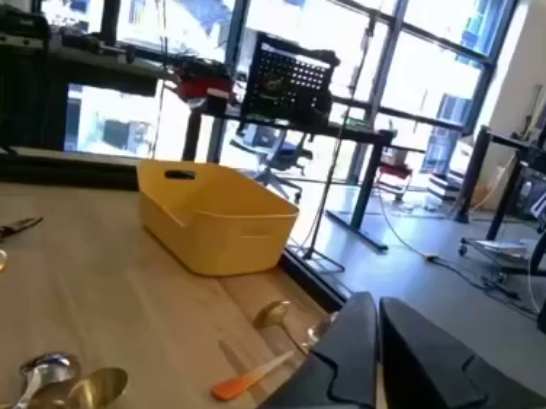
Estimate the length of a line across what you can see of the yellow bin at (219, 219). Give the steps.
Physical size ~ 18.9 cm
Edge pixels: (142, 216), (294, 223)
Size in pixels = sqrt((294 - 142)**2 + (223 - 216)**2) = 152 px
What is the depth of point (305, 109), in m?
2.61
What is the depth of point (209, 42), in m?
3.49
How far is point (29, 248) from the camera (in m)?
0.48
